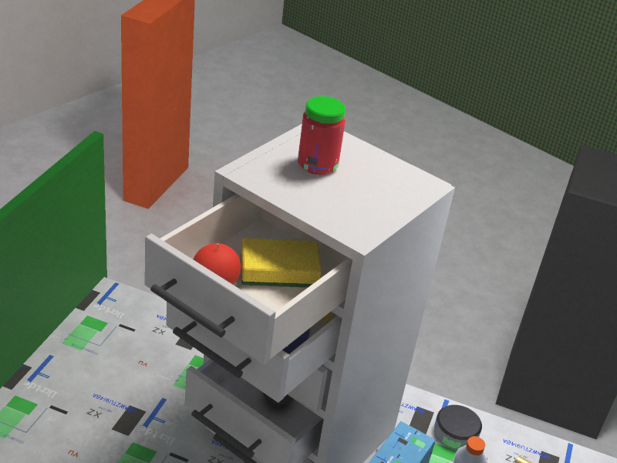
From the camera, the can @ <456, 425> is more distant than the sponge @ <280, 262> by 1.3 feet.
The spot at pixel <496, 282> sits 11.7 feet from the camera.
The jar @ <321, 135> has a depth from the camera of 4.3 feet.
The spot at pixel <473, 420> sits 5.6 feet from the camera.
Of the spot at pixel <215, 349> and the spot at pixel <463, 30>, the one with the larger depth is the spot at pixel <463, 30>.
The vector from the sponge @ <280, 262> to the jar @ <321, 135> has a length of 0.6 feet.
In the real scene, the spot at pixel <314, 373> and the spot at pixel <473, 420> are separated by 1.5 feet, point to point.
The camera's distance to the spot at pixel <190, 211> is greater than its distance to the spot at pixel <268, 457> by 7.4 feet.
